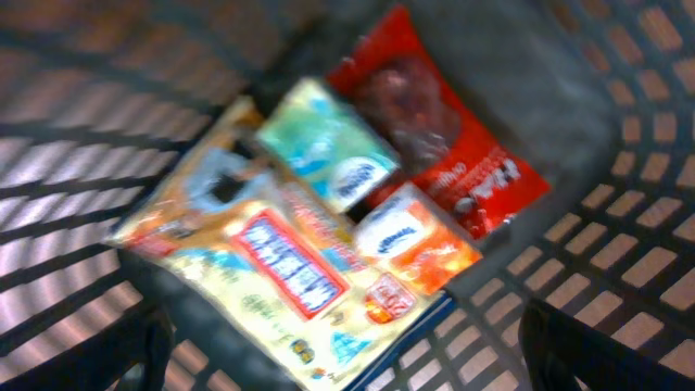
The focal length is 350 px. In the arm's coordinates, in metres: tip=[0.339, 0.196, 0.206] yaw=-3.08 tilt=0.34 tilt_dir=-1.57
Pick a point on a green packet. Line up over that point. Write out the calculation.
Green packet: at (317, 136)
Spot straight below the gripper: (342, 222)
Gap right in the picture ≈ -0.016 m
Gap up in the picture ≈ 0.056 m
Picture right, in the arm's axes = (cos(yaw), sin(yaw)) = (cos(-3.08), sin(-3.08)) = (-0.998, -0.062)
Picture up, in the arm's axes = (-sin(yaw), cos(yaw)) = (0.062, -0.998)
Move = gap right × picture right + gap up × picture up = -0.016 × (-0.998, -0.062) + 0.056 × (0.062, -0.998) = (0.019, -0.055) m
Target = tip + move = (0.339, 0.196) + (0.019, -0.055) = (0.358, 0.141) m
Distance to move = √(0.019² + (-0.055)²) = 0.058 m
Lined up to begin with (within 0.02 m)? 0.058 ≥ 0.02, so no
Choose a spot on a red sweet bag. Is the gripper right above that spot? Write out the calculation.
Red sweet bag: at (476, 179)
Spot straight below the gripper: (342, 222)
Gap right in the picture ≈ 0.092 m
Gap up in the picture ≈ 0.028 m
Picture right, in the arm's axes = (cos(yaw), sin(yaw)) = (cos(-3.08), sin(-3.08)) = (-0.998, -0.062)
Picture up, in the arm's axes = (-sin(yaw), cos(yaw)) = (0.062, -0.998)
Move = gap right × picture right + gap up × picture up = 0.092 × (-0.998, -0.062) + 0.028 × (0.062, -0.998) = (-0.090, -0.034) m
Target = tip + move = (0.339, 0.196) + (-0.090, -0.034) = (0.249, 0.162) m
Distance to move = √((-0.090)² + (-0.034)²) = 0.096 m
Lined up (within 0.02 m)? 0.096 ≥ 0.02, so no
